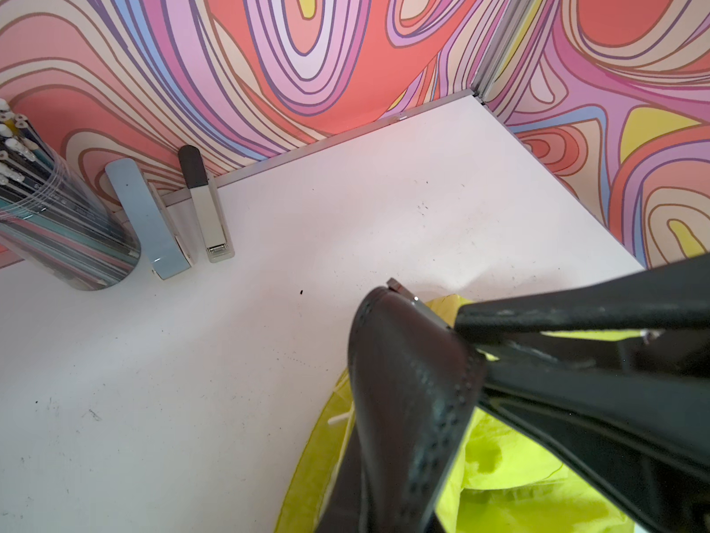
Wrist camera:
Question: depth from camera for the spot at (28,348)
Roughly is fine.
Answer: roughly 356 mm

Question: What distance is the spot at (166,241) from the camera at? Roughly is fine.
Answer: roughly 376 mm

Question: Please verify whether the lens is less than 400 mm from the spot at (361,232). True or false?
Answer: false

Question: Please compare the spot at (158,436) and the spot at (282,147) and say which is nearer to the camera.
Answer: the spot at (158,436)

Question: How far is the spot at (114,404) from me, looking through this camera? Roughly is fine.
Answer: roughly 342 mm

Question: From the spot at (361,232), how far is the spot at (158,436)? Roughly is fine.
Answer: roughly 346 mm

